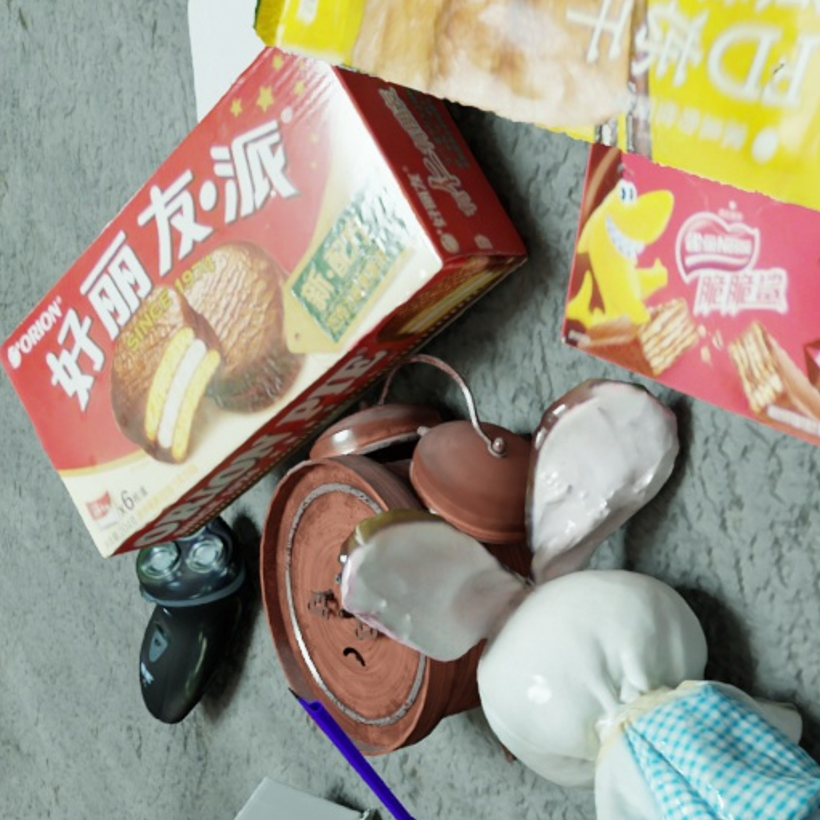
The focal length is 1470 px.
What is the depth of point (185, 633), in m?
0.748
